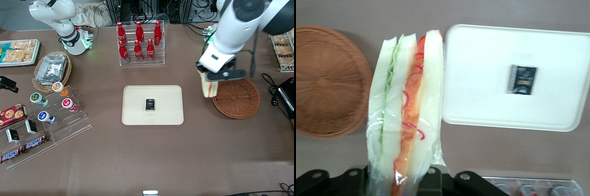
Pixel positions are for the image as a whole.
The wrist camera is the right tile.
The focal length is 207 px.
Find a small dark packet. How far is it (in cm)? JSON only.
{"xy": [523, 79], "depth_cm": 53.6}
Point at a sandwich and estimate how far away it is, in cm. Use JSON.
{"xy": [407, 110], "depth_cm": 13.2}
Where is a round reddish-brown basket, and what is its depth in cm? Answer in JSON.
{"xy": [311, 81], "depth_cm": 55.8}
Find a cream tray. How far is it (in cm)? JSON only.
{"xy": [482, 79], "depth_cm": 54.5}
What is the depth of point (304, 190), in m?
0.096
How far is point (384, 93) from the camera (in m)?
0.142
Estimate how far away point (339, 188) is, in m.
0.103
